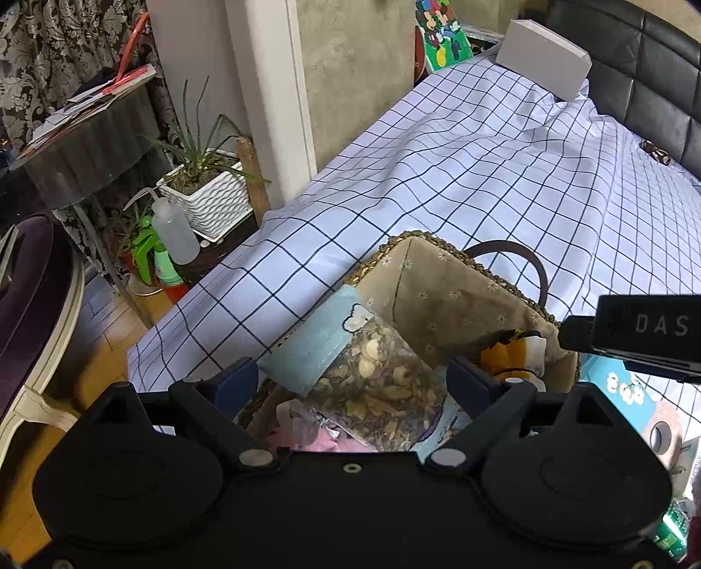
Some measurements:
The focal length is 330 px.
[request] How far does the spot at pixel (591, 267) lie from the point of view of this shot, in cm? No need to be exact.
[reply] 33 cm from the camera.
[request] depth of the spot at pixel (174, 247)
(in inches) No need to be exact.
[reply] It's 20 in away.
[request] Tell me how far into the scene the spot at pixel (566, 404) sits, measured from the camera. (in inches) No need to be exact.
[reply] That's 3 in.
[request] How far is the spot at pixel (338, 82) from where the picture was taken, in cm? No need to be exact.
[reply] That's 45 cm.
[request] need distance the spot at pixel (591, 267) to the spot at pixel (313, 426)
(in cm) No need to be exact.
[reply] roughly 37 cm
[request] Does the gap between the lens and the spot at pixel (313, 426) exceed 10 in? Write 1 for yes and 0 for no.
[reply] 0
